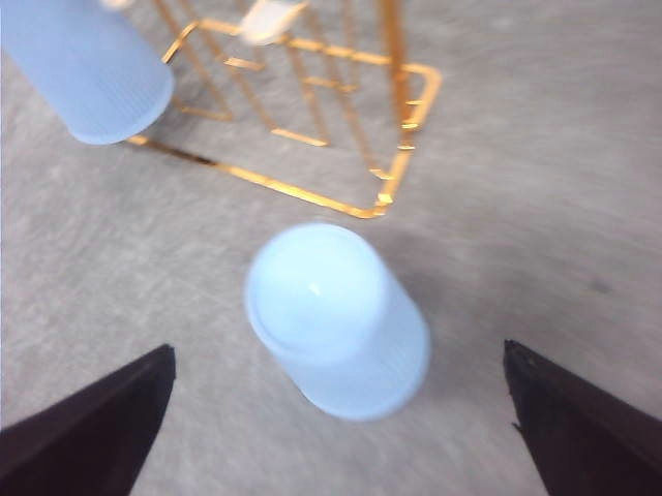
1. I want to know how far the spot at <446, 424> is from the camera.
about 25.5 centimetres
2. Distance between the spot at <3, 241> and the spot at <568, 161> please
about 41.1 centimetres
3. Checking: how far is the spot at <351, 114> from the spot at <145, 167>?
about 16.4 centimetres
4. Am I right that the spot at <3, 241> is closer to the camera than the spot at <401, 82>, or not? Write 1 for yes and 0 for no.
0
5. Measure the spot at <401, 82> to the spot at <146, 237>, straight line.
about 20.6 centimetres
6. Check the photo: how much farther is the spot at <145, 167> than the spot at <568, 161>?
about 6.1 centimetres
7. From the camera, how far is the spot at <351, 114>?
about 34.7 centimetres
